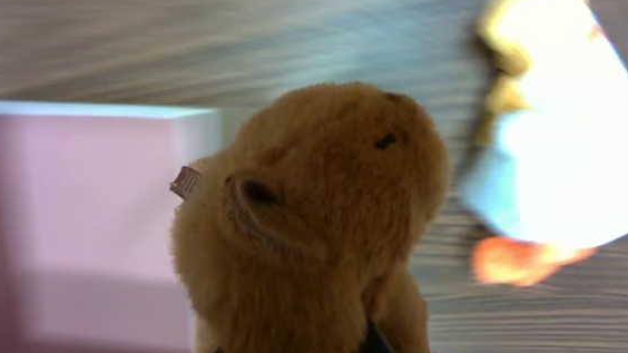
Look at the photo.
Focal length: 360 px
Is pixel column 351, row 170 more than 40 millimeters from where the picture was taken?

Yes

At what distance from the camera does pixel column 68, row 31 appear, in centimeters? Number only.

23.7

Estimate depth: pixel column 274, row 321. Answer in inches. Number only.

2.5

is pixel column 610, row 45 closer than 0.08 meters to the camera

No

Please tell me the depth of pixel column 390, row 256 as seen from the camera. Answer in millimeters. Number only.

77

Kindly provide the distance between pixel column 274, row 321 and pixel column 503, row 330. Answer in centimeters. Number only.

24.4

